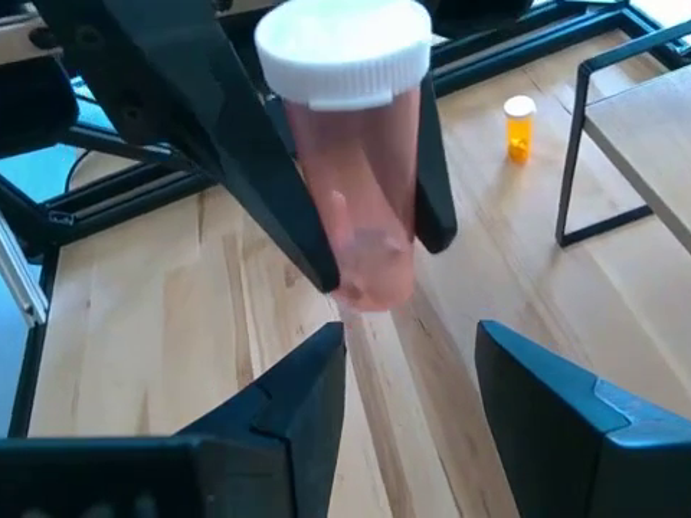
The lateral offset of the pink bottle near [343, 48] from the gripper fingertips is 1.6 centimeters left.
